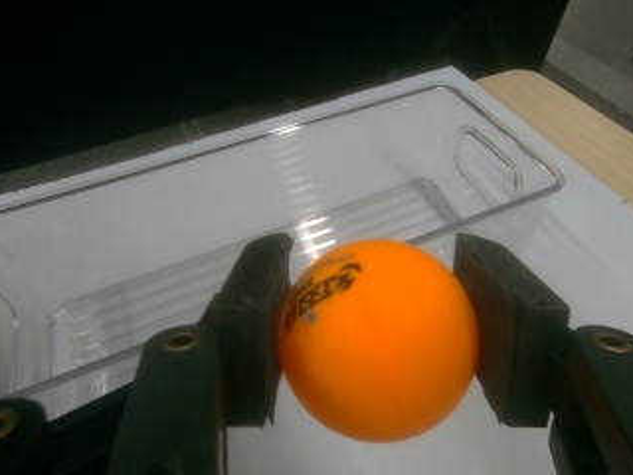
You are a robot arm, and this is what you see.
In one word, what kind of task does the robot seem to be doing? Moving
How do the bin at (212, 218) and the spot at (483, 353) compare, which is closer to the camera? spot at (483, 353)
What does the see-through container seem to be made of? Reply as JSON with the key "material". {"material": "plastic"}
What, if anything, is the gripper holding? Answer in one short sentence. The gripper is holding an orange ball with black printing on it.
